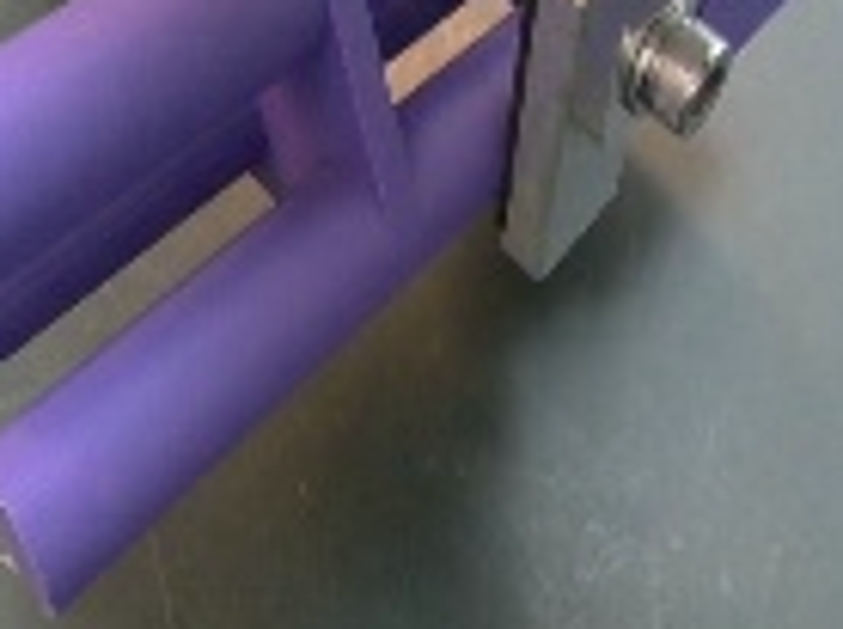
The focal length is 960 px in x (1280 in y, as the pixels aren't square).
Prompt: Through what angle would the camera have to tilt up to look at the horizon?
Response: ~59°

